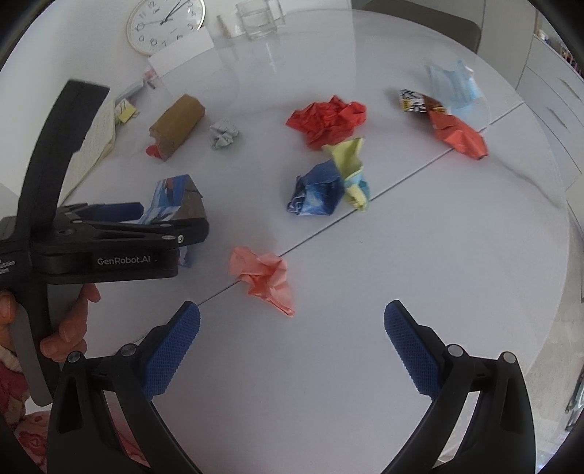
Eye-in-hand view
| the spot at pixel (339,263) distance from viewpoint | 173 millimeters |
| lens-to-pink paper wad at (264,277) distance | 162 millimeters |
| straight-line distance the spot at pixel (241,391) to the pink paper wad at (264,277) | 100 millimeters |
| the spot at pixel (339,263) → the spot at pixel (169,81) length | 602 millimeters |
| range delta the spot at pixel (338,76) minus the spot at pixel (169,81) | -143 millimeters |
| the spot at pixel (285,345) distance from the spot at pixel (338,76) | 351 millimeters |
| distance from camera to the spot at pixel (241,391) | 151 millimeters |
